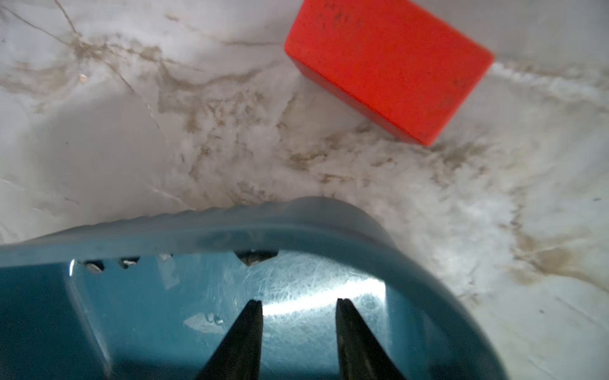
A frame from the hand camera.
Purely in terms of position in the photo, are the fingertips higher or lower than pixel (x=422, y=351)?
Higher.
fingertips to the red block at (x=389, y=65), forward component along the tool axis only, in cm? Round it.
1 cm.
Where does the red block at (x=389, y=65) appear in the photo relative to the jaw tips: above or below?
Above.
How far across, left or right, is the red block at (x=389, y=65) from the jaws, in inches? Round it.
Right by 1 in.
